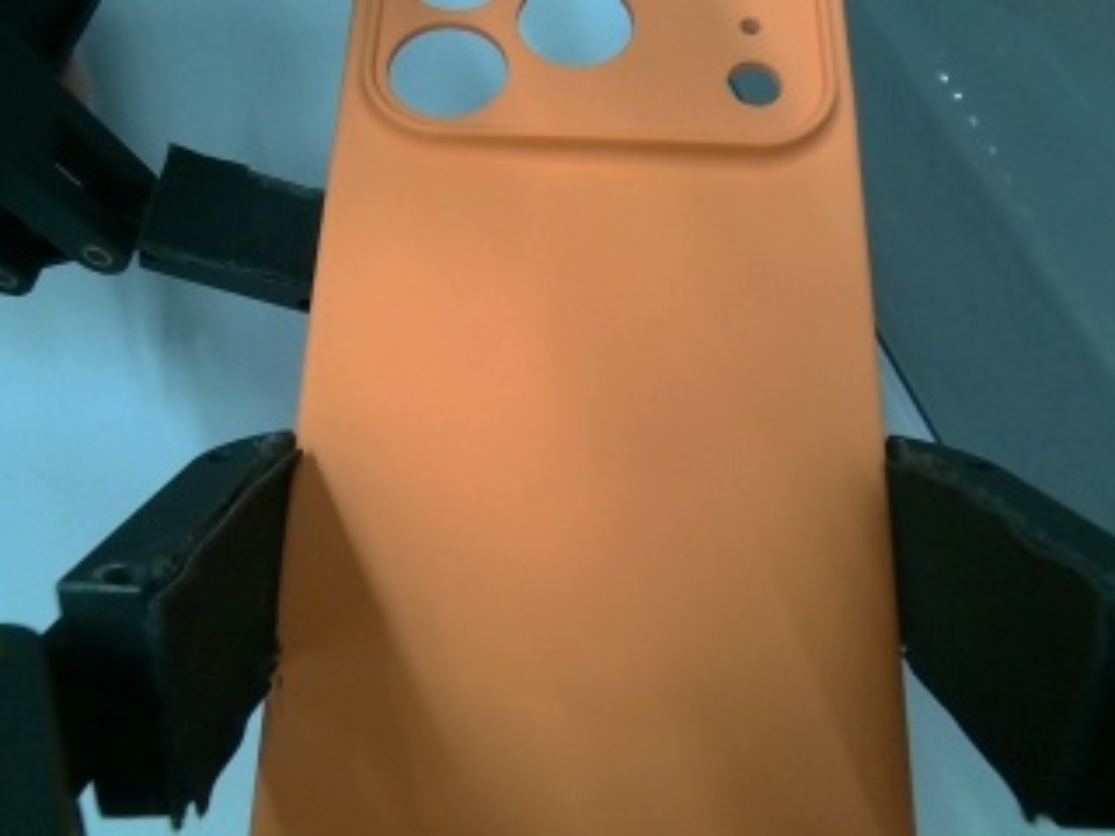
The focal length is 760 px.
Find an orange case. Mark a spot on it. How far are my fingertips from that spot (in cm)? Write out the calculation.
Where the fingertips would meet: at (567, 462), depth ≈ 11.2 cm
Orange case: at (587, 632), depth ≈ 7.8 cm
Forward = object depth - fingertip depth = 7.8 - 11.2 = -3.4 cm
Right of the fingertips ≈ -0.1 cm
Down from the fingertips ≈ 1.6 cm
Distance = √(forward² + right² + down²) = √((-3.4)² + (-0.1)² + 1.6²) = 3.8 cm
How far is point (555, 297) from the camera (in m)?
0.087
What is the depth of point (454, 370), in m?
0.086
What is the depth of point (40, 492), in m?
0.163
